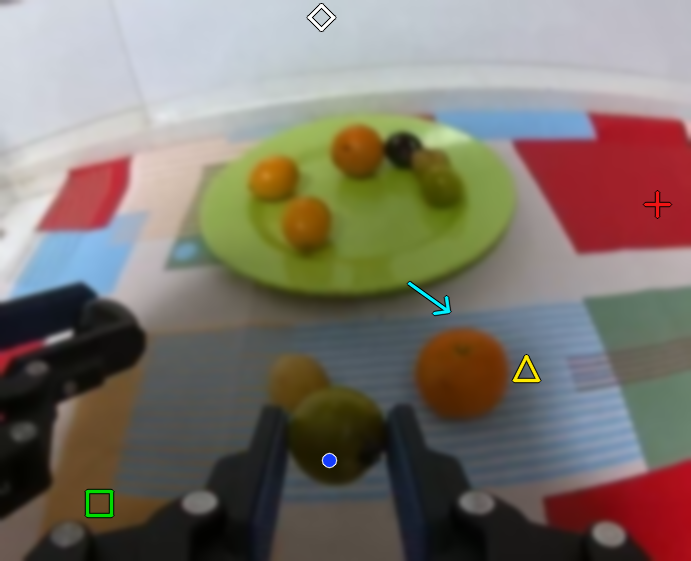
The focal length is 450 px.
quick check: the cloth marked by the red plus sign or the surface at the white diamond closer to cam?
the cloth marked by the red plus sign
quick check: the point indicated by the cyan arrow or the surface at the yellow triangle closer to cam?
the surface at the yellow triangle
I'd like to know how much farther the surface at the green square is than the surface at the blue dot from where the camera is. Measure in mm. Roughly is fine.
~66mm
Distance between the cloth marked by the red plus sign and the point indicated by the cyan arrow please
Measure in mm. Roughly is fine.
~215mm
